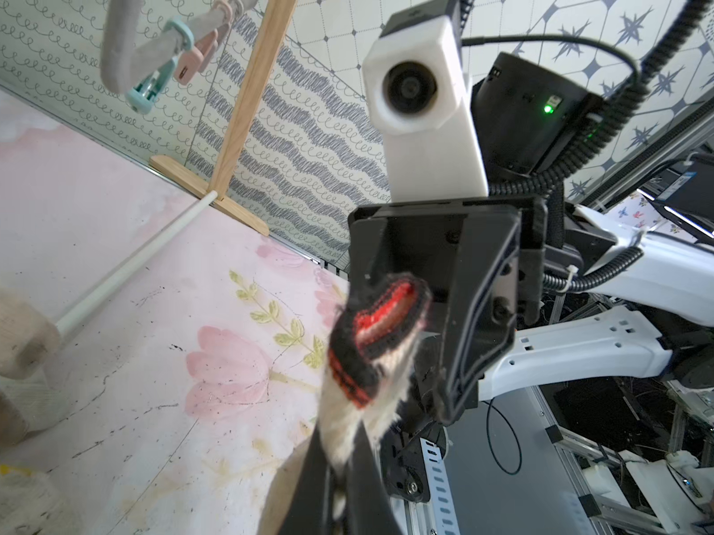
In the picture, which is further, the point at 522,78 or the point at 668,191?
the point at 668,191

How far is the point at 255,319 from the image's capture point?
16.08 inches

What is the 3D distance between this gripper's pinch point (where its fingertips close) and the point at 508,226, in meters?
0.101

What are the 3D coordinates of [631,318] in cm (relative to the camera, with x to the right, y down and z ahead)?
(31.4, 5.4, 36.9)

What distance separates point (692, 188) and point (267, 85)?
85.8 centimetres

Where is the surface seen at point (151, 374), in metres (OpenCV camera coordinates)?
(-0.205, 0.100, 0.289)

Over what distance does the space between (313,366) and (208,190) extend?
0.326 meters

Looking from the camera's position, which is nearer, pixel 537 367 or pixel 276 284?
pixel 537 367

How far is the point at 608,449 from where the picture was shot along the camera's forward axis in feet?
2.548

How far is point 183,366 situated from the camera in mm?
313

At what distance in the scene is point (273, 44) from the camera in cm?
34.9

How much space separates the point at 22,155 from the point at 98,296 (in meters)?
0.212

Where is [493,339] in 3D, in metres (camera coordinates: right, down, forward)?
(0.063, 0.031, 0.146)

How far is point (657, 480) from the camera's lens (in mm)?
735

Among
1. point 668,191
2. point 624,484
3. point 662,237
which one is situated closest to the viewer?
point 662,237

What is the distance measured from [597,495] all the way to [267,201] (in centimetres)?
86.1

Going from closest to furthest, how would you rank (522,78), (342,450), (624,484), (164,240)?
(342,450) → (522,78) → (164,240) → (624,484)

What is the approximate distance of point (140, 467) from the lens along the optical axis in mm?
244

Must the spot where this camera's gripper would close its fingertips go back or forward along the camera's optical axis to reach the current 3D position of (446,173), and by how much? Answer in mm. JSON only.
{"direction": "forward", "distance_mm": 60}

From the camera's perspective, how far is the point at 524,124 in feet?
0.612

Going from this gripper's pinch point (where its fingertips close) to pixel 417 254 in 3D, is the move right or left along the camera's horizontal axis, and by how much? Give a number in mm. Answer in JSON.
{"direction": "right", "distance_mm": 38}

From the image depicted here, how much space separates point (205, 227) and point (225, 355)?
203 millimetres

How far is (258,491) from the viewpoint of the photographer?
29.1 centimetres

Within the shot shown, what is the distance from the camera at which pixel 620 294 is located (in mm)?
296

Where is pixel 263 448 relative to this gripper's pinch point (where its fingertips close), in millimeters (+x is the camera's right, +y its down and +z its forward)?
(-93, 131, 221)

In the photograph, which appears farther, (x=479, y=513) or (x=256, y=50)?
(x=479, y=513)

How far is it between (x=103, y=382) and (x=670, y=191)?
1.016 meters
